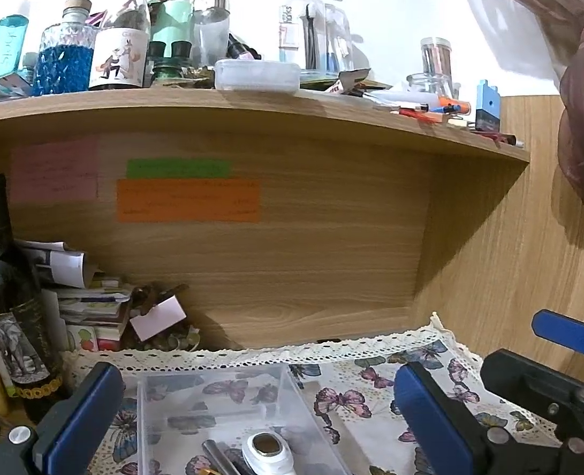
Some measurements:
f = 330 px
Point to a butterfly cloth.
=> 372,467
